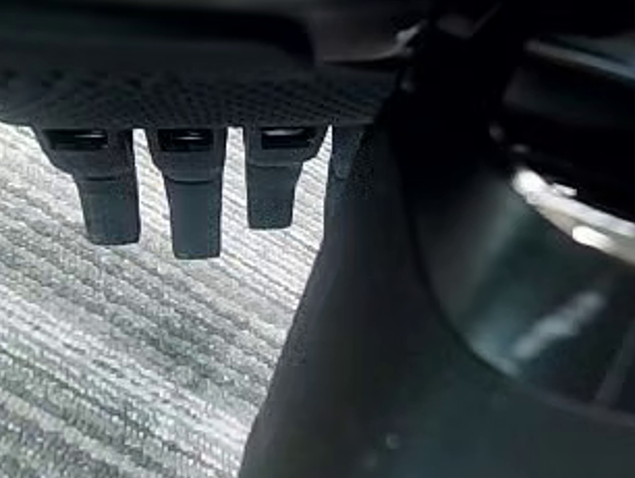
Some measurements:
**Given the spot at pixel x=34, y=381 and the spot at pixel x=351, y=416, return the one closer to the camera.
[A] the spot at pixel x=34, y=381
[B] the spot at pixel x=351, y=416**
B

**Given the spot at pixel x=258, y=94 and the spot at pixel x=598, y=354, return the one closer to the camera.
[A] the spot at pixel x=258, y=94
[B] the spot at pixel x=598, y=354**
B

**Given the spot at pixel x=320, y=327 and the spot at pixel x=121, y=449, return the one closer to the camera.
[A] the spot at pixel x=121, y=449
[B] the spot at pixel x=320, y=327**
B

**Depth reading at the spot at pixel x=538, y=395?
[A] 3.1 centimetres
[B] 5.6 centimetres**
B

**Q: distance between the spot at pixel x=34, y=381 and the spot at pixel x=351, y=416?
[A] 54.4 centimetres
[B] 28.2 centimetres
[C] 14.6 centimetres
[D] 7.5 centimetres**
C

**Let me check the distance from the spot at pixel x=598, y=354 to the spot at pixel x=121, y=449.
[A] 25.5 centimetres
[B] 15.8 centimetres**
B

